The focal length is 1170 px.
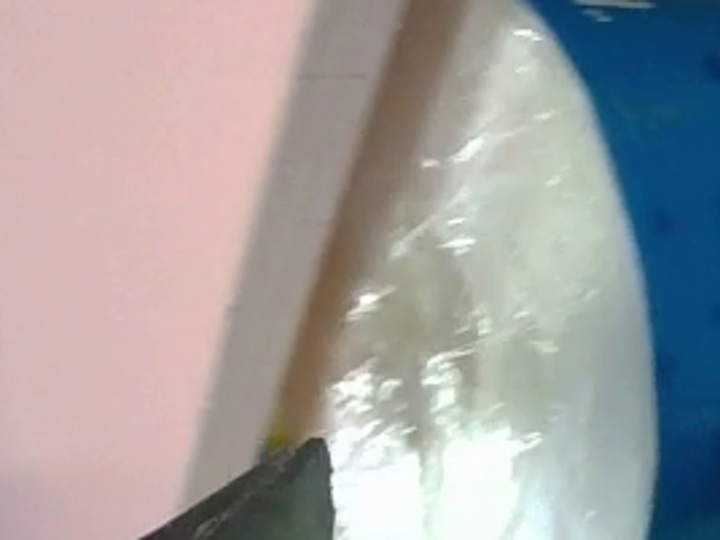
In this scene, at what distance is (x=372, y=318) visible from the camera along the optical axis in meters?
0.175

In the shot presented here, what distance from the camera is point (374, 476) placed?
17.9 centimetres

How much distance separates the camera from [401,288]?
0.169 m

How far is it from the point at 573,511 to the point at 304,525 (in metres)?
0.035

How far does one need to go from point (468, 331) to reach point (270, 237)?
29mm

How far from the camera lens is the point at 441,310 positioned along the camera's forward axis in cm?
16.2

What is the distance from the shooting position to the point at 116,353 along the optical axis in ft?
0.736

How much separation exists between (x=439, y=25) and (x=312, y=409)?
0.067m

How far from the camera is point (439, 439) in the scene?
166mm

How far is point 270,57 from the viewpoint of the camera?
0.484 feet

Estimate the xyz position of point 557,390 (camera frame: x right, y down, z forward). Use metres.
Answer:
(0.025, 0.015, 0.147)

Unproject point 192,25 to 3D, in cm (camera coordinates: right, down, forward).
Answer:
(-2.3, -3.4, 17.3)

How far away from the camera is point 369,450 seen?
17.9 centimetres

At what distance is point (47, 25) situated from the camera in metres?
0.255

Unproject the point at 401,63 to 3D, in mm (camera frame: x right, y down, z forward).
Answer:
(6, -28, 164)
